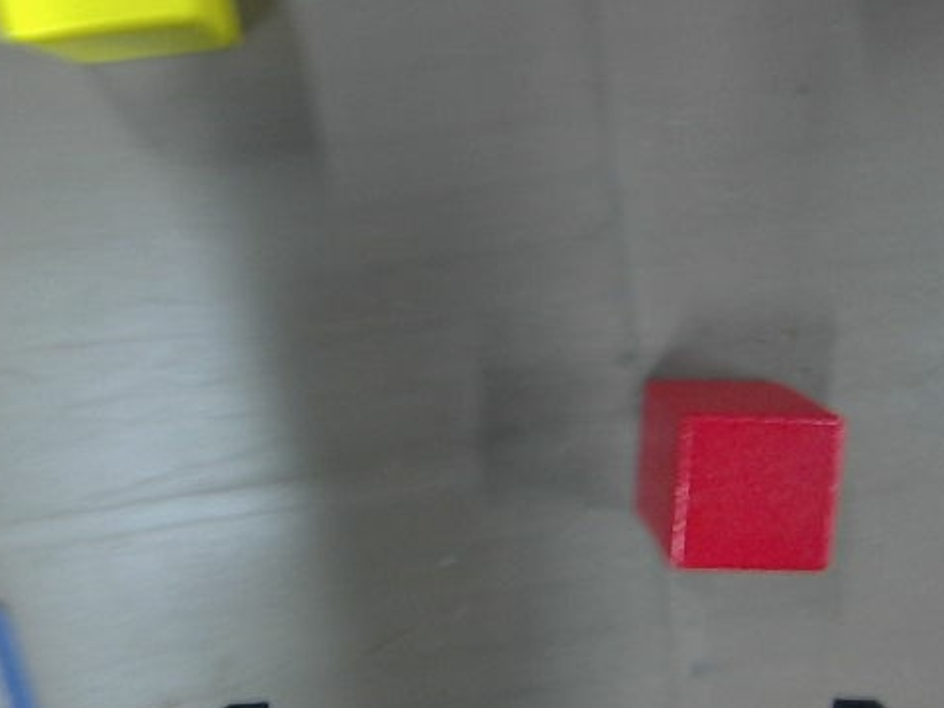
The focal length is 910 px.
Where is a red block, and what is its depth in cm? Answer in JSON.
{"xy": [738, 457], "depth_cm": 27.7}
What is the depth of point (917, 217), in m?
0.311
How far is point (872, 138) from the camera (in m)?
0.304
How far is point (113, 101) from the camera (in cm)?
29.0
